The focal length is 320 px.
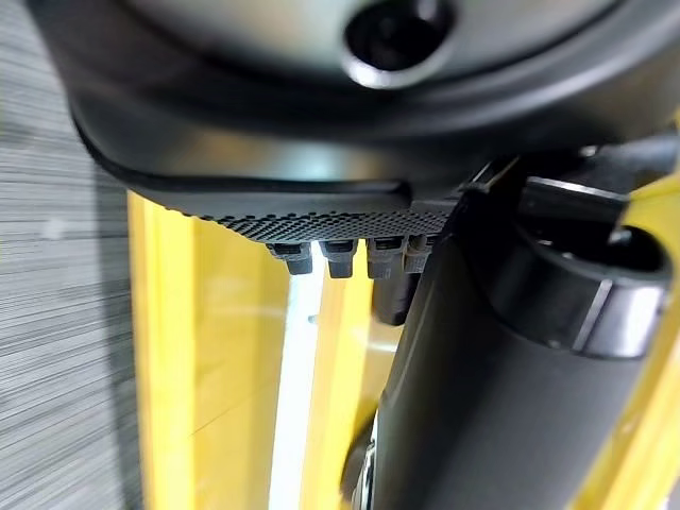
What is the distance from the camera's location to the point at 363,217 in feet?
0.297

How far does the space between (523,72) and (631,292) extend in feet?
0.104

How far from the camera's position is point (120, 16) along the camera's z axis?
3.9 cm

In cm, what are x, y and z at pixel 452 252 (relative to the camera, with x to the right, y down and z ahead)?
(1.8, -0.3, 6.2)

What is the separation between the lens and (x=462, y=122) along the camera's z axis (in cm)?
4.3

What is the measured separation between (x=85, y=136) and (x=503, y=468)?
9.3 cm

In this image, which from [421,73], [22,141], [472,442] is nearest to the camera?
[421,73]

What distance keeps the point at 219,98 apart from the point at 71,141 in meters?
0.825

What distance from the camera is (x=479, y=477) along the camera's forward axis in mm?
62

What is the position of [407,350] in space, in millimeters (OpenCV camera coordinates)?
(14, 21, 86)

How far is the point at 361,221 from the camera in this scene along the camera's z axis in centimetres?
9.6

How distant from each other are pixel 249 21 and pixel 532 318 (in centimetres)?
5.3

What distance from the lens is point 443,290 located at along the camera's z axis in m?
0.063

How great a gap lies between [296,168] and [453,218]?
1.31 inches

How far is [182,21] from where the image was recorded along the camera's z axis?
0.039m

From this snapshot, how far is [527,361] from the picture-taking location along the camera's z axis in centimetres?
5.0

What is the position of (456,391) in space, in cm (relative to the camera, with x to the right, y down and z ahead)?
(1.8, 2.3, 6.0)

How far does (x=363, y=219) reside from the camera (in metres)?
0.095

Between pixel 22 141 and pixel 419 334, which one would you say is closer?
pixel 419 334

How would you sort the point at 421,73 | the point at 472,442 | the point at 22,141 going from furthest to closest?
the point at 22,141, the point at 472,442, the point at 421,73

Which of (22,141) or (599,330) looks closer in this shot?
(599,330)
